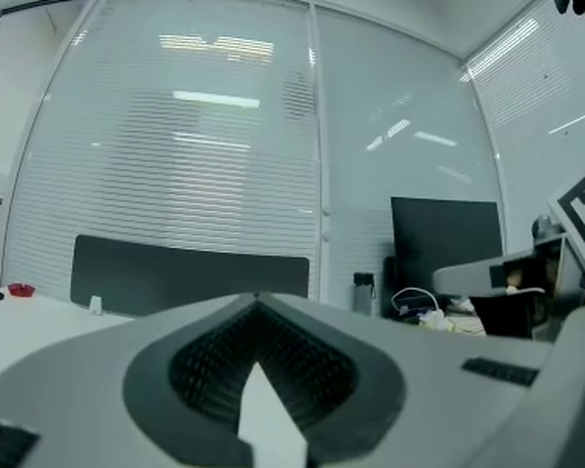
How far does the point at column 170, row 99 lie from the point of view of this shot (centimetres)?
71.7 cm
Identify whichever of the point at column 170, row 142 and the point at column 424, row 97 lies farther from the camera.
the point at column 424, row 97
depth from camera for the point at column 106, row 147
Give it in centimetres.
63.9 cm
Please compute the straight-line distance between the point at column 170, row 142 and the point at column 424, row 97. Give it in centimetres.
135.0 cm
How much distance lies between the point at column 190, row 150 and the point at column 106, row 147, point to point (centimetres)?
32.6 cm
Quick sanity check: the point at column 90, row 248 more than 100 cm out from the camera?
no
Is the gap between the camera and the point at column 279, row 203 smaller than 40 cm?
no
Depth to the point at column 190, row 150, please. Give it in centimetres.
73.9 cm
